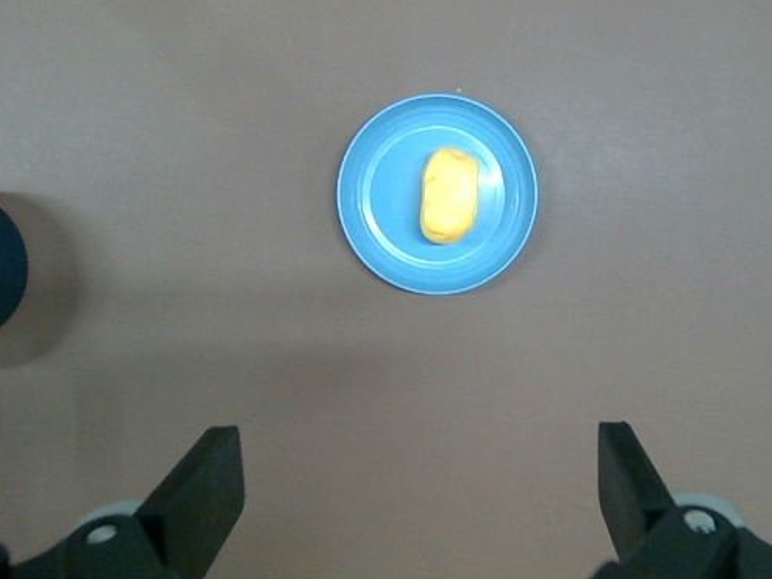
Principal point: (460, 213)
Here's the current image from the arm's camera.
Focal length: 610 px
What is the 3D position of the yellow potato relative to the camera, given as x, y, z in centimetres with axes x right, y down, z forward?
[-1.1, -3.1, 56.7]
